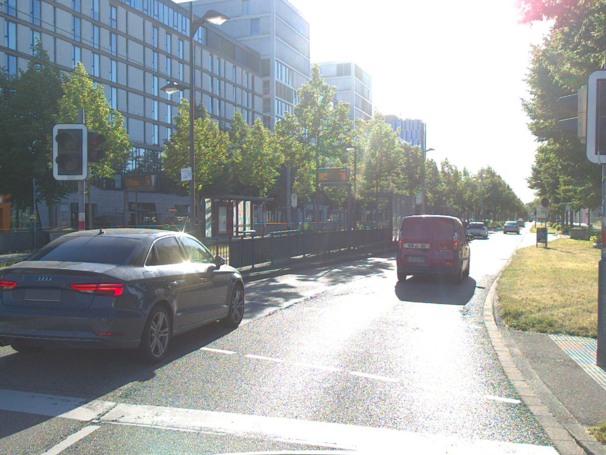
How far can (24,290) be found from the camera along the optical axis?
548 centimetres

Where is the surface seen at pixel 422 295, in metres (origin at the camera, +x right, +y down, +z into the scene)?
(2.65, 1.43, 13.57)

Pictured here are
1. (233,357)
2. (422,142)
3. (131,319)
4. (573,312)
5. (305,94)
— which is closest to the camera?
(131,319)

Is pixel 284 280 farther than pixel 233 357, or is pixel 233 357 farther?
pixel 284 280

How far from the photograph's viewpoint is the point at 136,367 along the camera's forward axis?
19.9ft

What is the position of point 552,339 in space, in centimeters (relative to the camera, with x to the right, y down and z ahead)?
(346, 149, 855)

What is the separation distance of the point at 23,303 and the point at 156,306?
58.1 inches

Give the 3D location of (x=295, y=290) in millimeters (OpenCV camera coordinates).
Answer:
(-159, 1370, 13914)

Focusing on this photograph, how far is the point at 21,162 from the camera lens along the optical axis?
1549 inches

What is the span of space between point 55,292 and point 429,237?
1188 centimetres

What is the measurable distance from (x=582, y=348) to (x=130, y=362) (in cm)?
567

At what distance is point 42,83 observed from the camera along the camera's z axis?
3992cm

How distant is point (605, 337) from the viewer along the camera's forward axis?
864cm

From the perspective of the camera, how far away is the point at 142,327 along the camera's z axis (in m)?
6.33

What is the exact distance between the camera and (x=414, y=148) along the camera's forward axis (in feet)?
139

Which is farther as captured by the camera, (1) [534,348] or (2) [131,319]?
(1) [534,348]

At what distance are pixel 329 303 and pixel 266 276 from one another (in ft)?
17.0

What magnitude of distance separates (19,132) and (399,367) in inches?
1514

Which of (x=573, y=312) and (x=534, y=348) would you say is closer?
(x=534, y=348)

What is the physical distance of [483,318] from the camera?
10.4m

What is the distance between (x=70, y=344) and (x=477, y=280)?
14.0 metres

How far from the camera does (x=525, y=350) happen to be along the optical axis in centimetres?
785

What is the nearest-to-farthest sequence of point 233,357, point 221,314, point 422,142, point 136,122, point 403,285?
point 233,357, point 221,314, point 403,285, point 422,142, point 136,122
